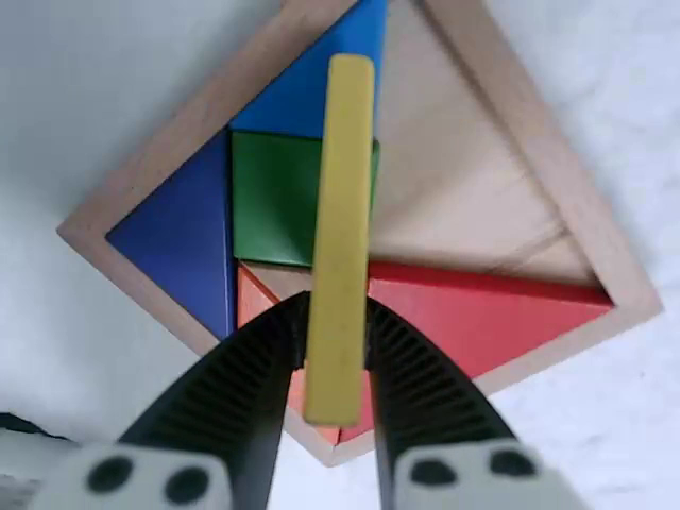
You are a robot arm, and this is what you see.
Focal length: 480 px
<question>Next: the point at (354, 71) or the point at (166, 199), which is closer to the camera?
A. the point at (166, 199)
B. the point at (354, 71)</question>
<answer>B.</answer>
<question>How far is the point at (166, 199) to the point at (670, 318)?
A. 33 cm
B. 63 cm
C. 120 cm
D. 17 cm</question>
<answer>D.</answer>
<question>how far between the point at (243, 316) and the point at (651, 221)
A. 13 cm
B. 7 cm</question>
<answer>A.</answer>
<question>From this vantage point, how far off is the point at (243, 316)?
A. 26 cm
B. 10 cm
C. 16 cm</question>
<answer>C.</answer>
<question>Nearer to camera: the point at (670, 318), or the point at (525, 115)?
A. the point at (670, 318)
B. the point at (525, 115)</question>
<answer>B.</answer>
